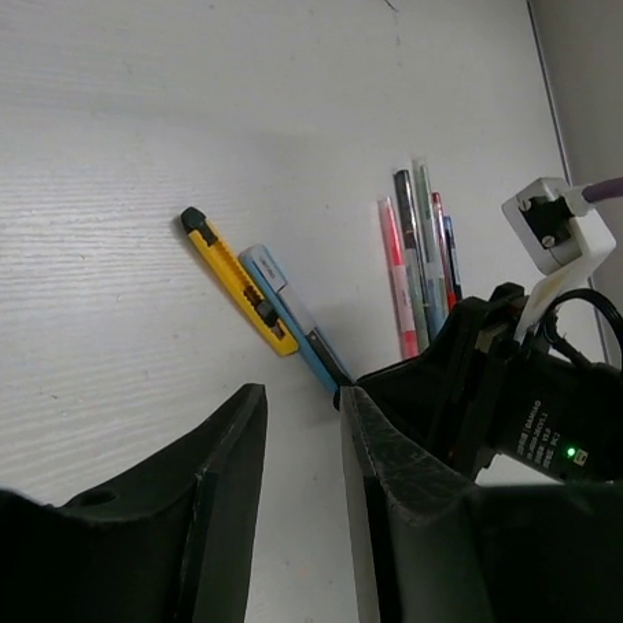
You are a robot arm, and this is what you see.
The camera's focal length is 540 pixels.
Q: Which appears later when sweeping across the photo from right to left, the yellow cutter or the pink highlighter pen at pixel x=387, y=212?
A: the yellow cutter
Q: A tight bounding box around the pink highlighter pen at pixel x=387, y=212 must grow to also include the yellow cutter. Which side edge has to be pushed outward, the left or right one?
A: left
